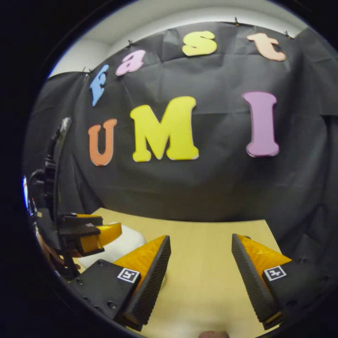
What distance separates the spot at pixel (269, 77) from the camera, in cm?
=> 44.8 centimeters.
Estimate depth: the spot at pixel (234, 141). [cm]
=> 55.7 centimeters.
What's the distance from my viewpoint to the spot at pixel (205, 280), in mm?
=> 345 millimeters.
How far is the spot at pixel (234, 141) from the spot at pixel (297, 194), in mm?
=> 469 millimeters.
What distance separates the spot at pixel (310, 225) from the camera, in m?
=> 0.539 meters.
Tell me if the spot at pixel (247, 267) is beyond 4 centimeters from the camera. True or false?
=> True.
